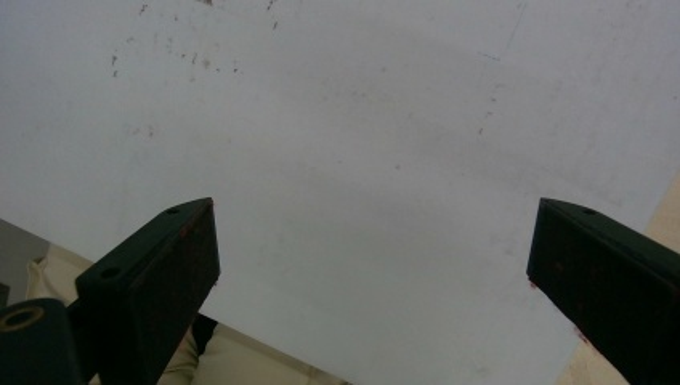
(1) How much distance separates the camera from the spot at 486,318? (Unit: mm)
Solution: I'd say 246mm.
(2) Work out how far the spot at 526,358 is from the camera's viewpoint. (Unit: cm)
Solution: It's about 24.6cm away.
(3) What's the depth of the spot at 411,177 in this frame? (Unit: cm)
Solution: It's 24.1cm away.
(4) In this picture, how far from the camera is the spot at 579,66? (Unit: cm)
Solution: I'd estimate 21.4cm.
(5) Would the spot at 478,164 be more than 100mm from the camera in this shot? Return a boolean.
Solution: true
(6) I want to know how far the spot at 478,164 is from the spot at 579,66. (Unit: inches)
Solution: Around 3.3in, point to point.
